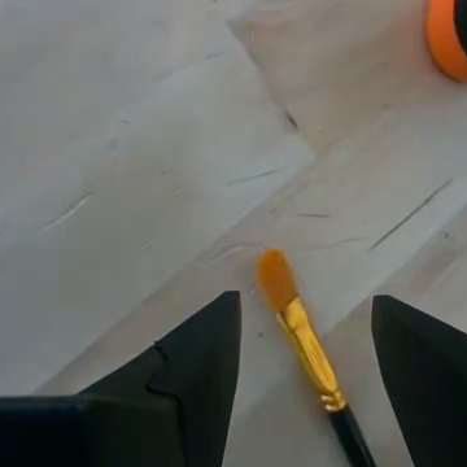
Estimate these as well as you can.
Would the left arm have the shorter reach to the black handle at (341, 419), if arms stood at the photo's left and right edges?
no
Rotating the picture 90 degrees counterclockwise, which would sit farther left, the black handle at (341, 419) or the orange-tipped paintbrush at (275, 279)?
the orange-tipped paintbrush
